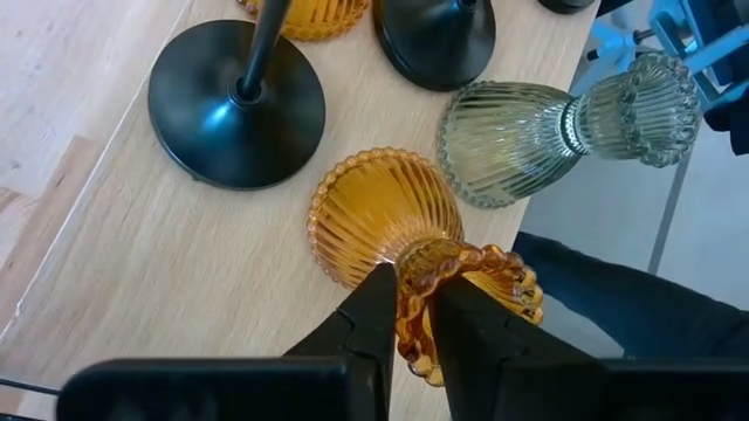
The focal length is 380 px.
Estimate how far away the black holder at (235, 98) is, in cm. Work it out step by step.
Real span ≈ 6.5 cm
Edges: (209, 23), (264, 187)
Apparent span = √((264 − 209)² + (187 − 23)²) = 173 px
Depth = focal length × real span ÷ apparent span = 380 × 6.5 ÷ 173 = 14.3 cm
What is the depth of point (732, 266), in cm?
203.5
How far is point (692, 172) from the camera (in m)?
1.897
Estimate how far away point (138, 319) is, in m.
0.145
